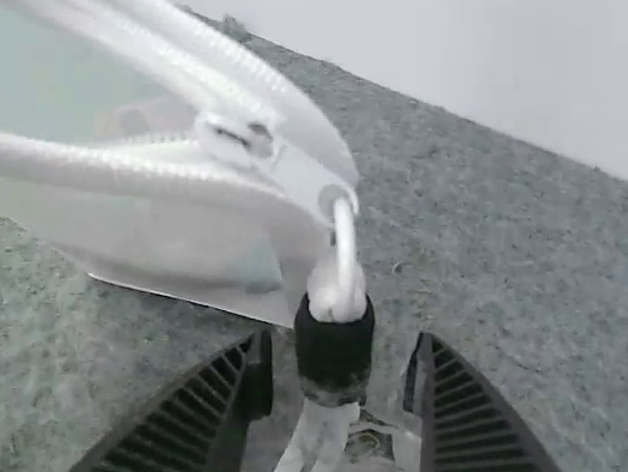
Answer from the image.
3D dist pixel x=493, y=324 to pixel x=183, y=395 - 21.3 centimetres
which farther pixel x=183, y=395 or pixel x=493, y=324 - pixel x=493, y=324
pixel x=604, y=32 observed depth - 35.8 centimetres
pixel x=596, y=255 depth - 31.7 centimetres
